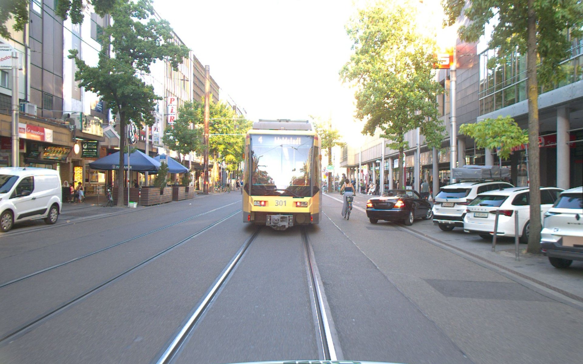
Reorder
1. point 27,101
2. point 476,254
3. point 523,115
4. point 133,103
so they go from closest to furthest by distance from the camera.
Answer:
point 476,254, point 523,115, point 27,101, point 133,103

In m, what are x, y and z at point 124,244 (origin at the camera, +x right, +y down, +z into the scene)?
(-4.19, 1.51, 11.96)

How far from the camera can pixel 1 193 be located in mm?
14457

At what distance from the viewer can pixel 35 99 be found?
2591cm

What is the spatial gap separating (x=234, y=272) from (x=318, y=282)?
1628 mm

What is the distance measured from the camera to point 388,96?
2513 cm

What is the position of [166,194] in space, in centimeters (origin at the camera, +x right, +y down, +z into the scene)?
(-852, 97, 3215)

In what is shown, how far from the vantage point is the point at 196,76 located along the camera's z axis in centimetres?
6808

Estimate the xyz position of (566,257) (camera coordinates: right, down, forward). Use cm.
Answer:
(494, 137, 897)

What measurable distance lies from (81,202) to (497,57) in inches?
958

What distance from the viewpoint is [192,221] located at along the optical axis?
18942 mm

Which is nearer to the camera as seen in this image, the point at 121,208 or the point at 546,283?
the point at 546,283

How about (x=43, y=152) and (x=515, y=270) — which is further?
(x=43, y=152)

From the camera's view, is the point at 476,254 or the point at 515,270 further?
the point at 476,254

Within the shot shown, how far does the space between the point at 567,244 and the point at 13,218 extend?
1449 cm

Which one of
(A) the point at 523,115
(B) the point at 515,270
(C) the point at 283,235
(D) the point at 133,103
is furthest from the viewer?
(D) the point at 133,103

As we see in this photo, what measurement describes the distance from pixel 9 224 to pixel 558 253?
14409 millimetres

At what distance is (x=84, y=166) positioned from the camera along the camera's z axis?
31639mm

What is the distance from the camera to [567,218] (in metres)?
8.84

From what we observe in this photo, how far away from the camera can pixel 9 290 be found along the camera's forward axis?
6.86m

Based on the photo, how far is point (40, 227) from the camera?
16188 mm

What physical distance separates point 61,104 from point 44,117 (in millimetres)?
2092

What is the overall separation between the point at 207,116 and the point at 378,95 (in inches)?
1154
